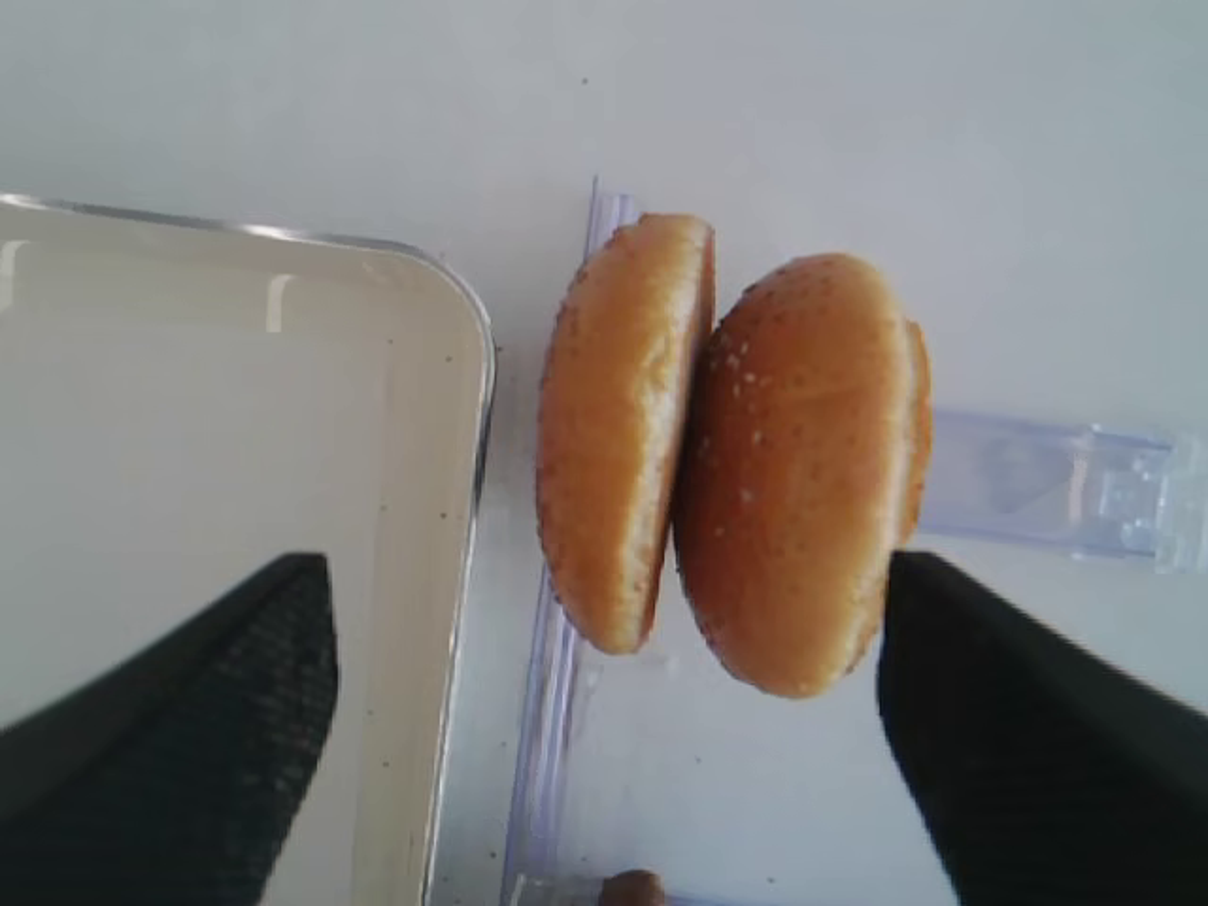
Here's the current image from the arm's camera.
The estimated distance from the tray at pixel (229, 397) to the bun at pixel (635, 319) is 5.6 inches.
Taking its longest dimension, the bun at pixel (635, 319) measures about 3.1 inches.
Comparing the bun at pixel (635, 319) and the tray at pixel (229, 397), the more distant object is the tray.
